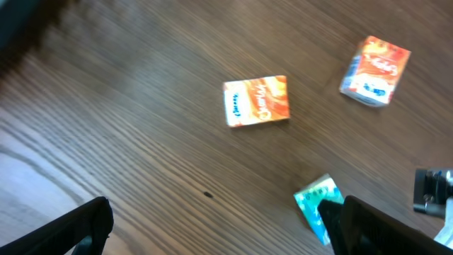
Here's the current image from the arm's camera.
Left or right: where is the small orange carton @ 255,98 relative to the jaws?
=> right
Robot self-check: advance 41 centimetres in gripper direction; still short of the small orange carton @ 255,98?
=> nope
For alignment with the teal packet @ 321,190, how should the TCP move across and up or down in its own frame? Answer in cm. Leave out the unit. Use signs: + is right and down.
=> (11.6, 11.9)
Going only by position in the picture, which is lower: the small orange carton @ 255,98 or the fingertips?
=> the fingertips
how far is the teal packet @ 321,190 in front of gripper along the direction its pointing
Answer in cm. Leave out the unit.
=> 14.6
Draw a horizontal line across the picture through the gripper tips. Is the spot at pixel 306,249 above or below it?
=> below
